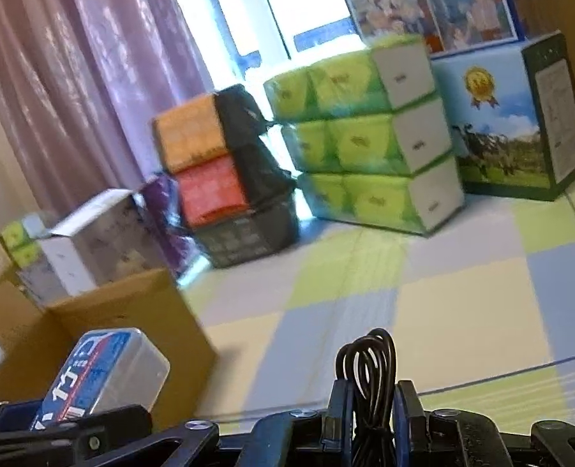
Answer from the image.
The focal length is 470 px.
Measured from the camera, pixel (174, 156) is 698 mm away.
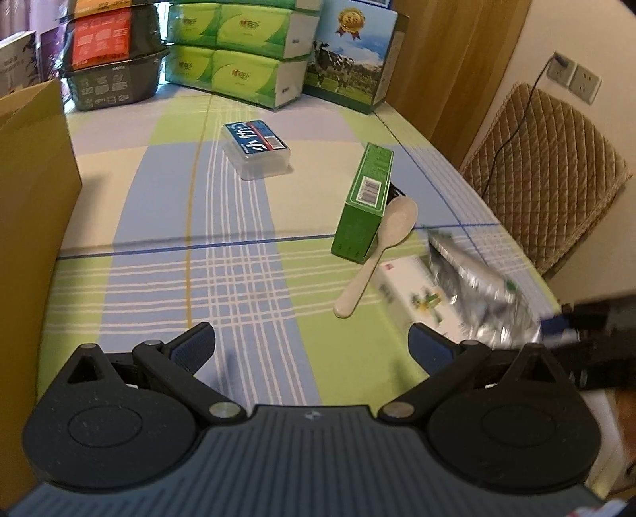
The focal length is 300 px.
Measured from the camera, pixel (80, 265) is 191 mm away.
